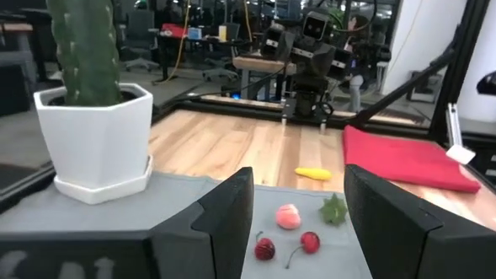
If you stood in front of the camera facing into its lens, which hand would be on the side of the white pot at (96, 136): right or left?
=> right
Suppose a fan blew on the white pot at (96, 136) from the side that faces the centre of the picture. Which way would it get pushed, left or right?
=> left
